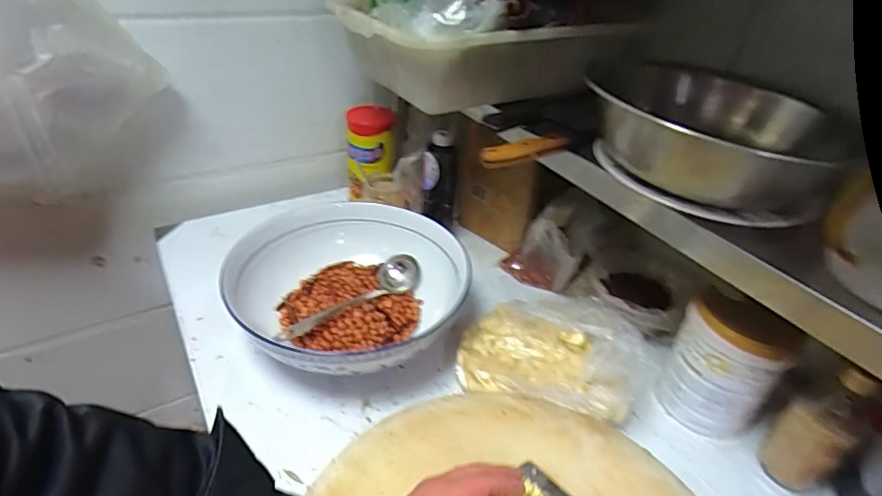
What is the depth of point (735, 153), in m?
0.55
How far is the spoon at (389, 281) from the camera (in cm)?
78.0
